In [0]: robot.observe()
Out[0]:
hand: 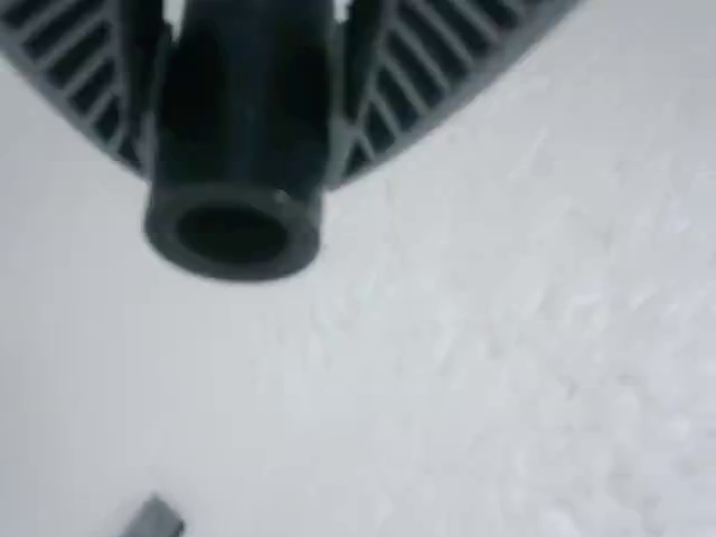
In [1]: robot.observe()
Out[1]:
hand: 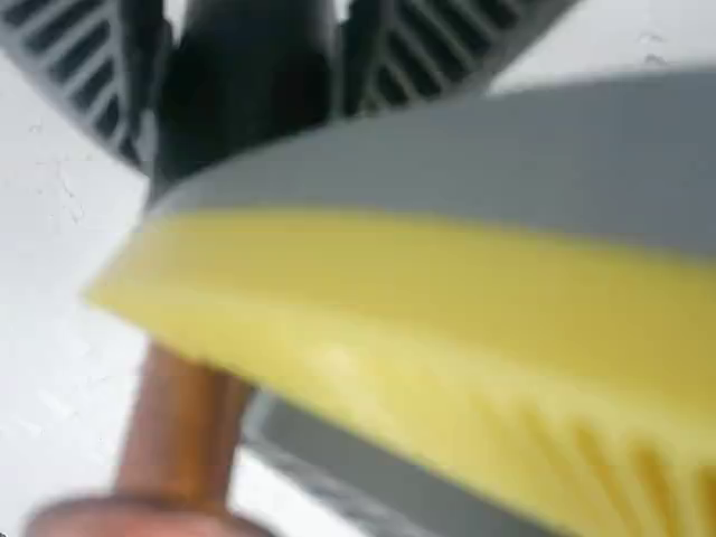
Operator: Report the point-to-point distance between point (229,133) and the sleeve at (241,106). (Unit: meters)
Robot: 0.004
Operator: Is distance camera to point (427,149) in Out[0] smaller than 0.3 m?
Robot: yes
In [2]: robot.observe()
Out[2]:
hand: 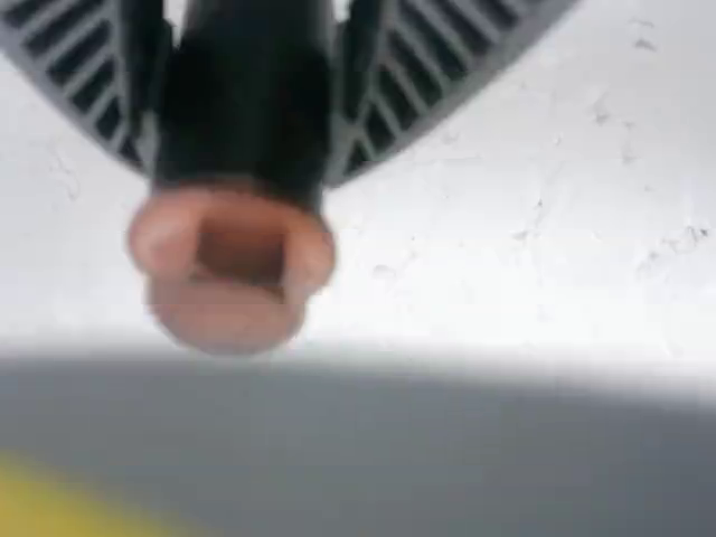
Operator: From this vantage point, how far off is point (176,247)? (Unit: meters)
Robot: 0.095
